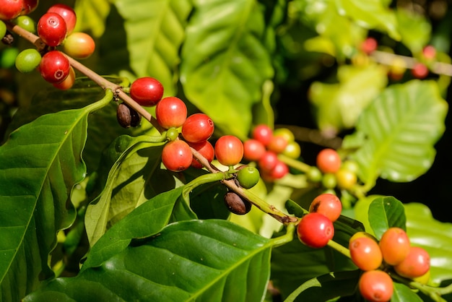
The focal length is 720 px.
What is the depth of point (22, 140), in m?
0.302
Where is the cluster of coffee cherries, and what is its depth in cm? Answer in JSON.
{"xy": [183, 128], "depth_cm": 30.7}
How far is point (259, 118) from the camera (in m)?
0.460
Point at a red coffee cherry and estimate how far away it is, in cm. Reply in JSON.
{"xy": [394, 246], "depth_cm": 28.5}
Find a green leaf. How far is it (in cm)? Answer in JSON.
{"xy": [400, 132], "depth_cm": 46.0}
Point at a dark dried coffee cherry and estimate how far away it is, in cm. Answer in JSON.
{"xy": [237, 204], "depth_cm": 29.3}
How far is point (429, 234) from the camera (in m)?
0.385
